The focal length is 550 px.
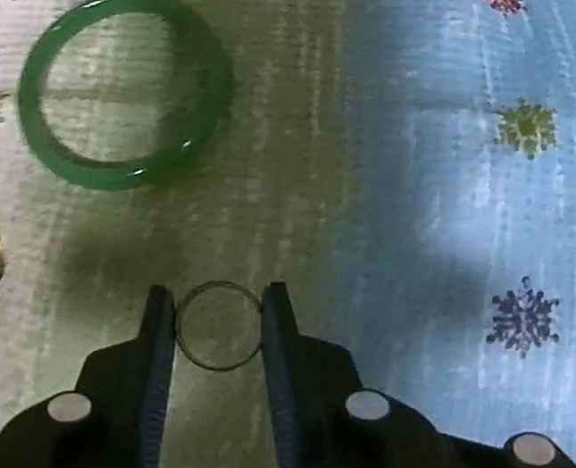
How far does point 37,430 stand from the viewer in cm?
7.2

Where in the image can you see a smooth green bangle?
(127, 91)

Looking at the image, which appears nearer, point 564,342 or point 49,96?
point 564,342

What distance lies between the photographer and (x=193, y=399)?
150 mm

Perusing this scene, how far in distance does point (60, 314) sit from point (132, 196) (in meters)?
0.043

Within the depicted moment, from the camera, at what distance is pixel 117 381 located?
0.088 metres

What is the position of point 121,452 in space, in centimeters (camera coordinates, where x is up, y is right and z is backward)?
(-3.3, -2.3, -7.4)

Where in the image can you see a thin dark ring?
[216, 328]

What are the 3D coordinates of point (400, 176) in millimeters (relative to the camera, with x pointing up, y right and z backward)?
(17, 34, -162)

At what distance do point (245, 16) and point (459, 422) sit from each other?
148 mm

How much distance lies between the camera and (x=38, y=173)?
168 mm

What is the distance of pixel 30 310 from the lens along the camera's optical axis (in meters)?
0.156

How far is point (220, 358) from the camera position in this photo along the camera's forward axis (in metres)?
0.153

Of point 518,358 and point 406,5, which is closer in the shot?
point 518,358

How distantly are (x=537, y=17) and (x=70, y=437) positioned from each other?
0.191m

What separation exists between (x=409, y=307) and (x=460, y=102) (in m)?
0.067

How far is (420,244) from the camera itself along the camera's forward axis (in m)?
0.157

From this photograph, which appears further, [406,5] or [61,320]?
[406,5]

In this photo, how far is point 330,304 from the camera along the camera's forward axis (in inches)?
6.11
